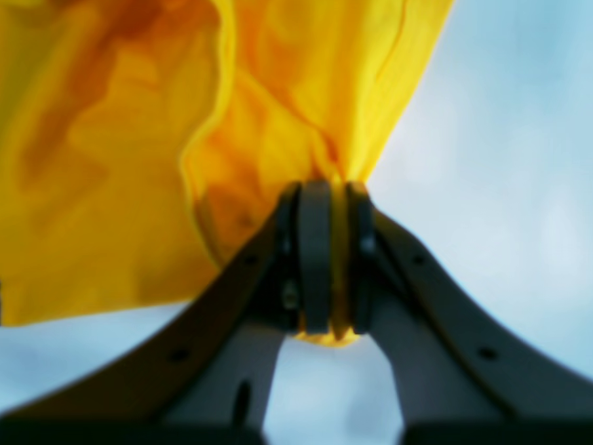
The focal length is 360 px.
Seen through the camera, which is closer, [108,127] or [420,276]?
[420,276]

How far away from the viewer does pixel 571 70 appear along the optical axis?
10.7 cm

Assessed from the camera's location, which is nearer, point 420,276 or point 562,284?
point 420,276

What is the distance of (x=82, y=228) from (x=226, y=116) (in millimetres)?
62

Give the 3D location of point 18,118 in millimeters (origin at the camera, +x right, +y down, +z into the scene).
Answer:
(-91, -34, 129)

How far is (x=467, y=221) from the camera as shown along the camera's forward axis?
11.8cm

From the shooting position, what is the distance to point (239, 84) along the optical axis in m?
0.118

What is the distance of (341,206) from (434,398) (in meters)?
0.052

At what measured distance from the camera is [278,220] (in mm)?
95

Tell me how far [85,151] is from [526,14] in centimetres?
15.3

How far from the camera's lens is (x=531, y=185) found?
112mm

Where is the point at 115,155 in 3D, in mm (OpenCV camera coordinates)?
(-60, -22, 128)

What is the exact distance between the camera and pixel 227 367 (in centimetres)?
6.4

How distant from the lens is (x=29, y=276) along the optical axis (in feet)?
0.440

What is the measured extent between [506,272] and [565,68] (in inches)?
2.72

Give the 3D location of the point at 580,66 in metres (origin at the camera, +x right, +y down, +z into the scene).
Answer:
(0.091, -0.050, 0.106)

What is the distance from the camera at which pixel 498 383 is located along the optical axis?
0.049m

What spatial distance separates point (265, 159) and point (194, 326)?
6.3cm

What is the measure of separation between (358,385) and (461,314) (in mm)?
75

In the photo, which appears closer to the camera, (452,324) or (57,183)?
(452,324)

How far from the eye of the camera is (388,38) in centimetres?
10.8
